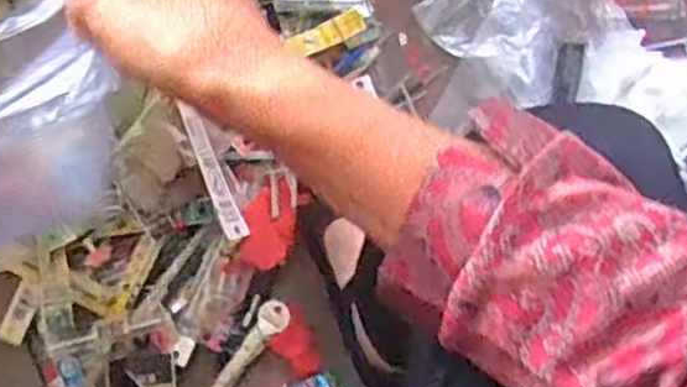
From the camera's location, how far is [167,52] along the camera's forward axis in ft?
0.916

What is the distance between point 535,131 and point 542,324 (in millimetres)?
69

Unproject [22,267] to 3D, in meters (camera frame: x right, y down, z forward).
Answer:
(-0.296, 0.069, 0.709)

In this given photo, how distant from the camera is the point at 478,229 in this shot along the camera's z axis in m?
0.274

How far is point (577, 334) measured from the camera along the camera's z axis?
27.1 centimetres

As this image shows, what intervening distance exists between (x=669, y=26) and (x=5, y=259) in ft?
2.355

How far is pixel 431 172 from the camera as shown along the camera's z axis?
0.904ft

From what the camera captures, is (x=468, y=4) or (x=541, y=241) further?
(x=468, y=4)

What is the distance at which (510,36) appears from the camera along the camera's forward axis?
0.806m

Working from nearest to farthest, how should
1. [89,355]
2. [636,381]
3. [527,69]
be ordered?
[636,381] → [89,355] → [527,69]

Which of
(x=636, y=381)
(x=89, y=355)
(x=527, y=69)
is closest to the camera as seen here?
(x=636, y=381)

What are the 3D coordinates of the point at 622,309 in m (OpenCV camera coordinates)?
(0.091, 0.038, 0.266)

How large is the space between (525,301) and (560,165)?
0.167 ft

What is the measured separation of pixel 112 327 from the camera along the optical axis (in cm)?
71.7

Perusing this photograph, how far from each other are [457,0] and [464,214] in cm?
61.1

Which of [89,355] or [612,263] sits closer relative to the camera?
[612,263]

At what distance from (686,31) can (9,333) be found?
2.473ft

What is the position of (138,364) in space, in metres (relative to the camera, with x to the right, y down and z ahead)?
(-0.187, 0.155, 0.708)

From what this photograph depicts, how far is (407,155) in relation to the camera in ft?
0.913

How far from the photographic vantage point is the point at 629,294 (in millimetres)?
265

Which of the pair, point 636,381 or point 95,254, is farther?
point 95,254

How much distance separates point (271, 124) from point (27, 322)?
0.533 metres

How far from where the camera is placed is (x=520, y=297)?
0.275 metres
